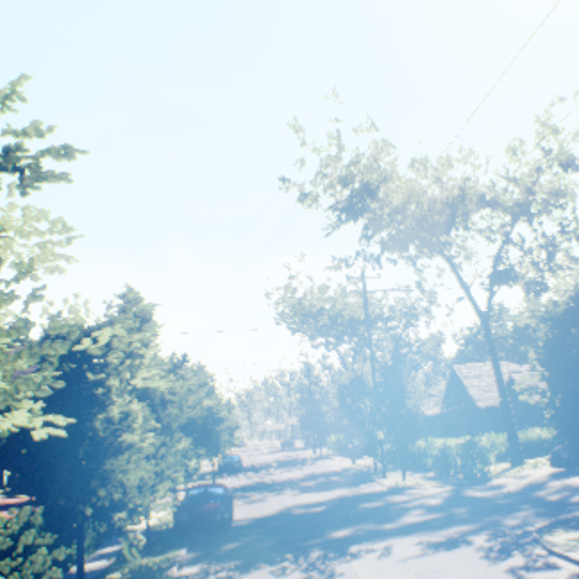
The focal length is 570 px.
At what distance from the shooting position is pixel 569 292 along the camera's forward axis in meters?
12.2

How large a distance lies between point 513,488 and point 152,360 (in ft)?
49.3

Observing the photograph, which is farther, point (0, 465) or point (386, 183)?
point (0, 465)

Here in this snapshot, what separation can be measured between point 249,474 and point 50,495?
132 ft

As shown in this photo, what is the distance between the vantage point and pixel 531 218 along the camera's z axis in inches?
1243

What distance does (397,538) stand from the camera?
51.8 ft

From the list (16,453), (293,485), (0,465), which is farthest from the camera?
(0,465)

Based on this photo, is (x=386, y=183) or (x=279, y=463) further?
(x=279, y=463)

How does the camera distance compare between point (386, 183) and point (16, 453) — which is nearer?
point (16, 453)

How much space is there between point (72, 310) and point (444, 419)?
52.3 m

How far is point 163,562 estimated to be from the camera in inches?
655

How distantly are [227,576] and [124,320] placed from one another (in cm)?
712

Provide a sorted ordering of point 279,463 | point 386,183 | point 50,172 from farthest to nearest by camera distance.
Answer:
point 279,463 > point 386,183 > point 50,172

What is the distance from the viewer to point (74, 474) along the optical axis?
10381mm

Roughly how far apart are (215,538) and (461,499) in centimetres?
918

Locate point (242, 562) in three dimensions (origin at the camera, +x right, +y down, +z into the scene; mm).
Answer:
(-1216, 7561, 15713)

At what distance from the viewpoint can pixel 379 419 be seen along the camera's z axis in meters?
29.1

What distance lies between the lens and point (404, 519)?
18.7 metres

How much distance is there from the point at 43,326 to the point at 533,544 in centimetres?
1207

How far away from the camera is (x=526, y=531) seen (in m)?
14.4

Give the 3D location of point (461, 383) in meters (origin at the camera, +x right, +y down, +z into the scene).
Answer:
(16.33, 8.92, 51.42)

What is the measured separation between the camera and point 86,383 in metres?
11.4

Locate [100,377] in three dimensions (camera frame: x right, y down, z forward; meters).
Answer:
(-3.38, 1.68, 11.06)
